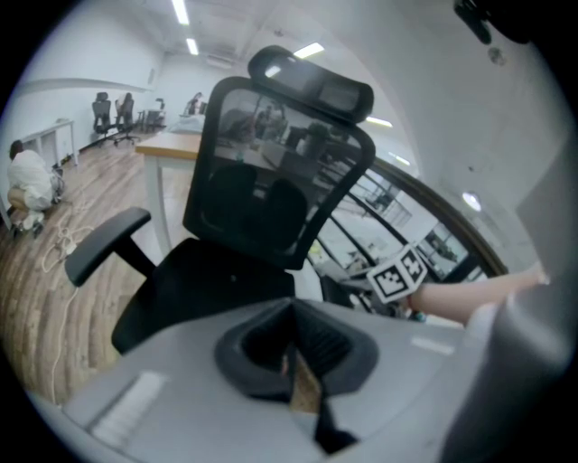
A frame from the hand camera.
Which sits further from the lens, pixel (229, 163) or pixel (277, 266)?
Answer:
Pixel (277, 266), it's more distant.
Which sits further from the lens, pixel (334, 146) or pixel (356, 198)?
Answer:
Pixel (356, 198), it's more distant.
Is pixel (195, 174) less than 10 cm away from where the picture was taken? Write 1 for yes and 0 for no.
Answer:
0
